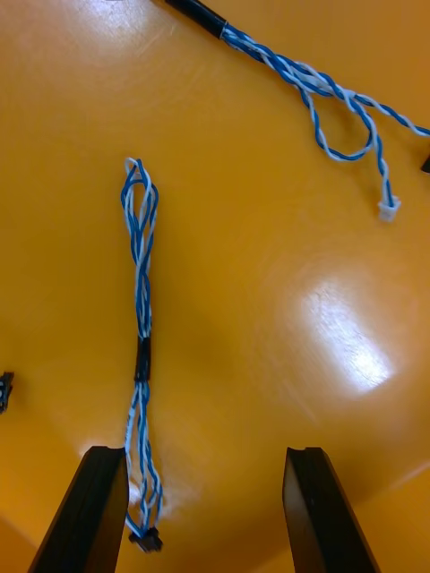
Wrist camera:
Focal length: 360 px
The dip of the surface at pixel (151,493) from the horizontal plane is 5°.
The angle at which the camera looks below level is 74°.
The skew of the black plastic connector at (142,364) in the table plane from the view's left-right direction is 87°.
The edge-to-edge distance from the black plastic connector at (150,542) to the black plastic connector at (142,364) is 0.06 meters.
